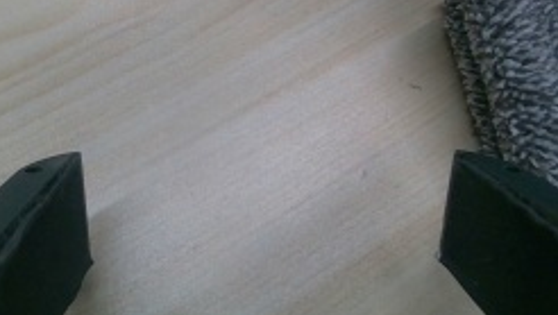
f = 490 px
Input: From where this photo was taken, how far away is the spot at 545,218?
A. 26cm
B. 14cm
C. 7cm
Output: C
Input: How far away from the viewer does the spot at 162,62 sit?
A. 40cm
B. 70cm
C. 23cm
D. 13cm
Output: D
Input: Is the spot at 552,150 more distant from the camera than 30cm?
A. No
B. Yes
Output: A
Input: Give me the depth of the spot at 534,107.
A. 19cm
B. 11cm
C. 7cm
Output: B
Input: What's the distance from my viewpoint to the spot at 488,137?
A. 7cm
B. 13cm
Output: B
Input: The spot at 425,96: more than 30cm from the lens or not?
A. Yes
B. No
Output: B
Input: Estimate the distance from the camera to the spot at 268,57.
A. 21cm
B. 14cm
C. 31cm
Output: B
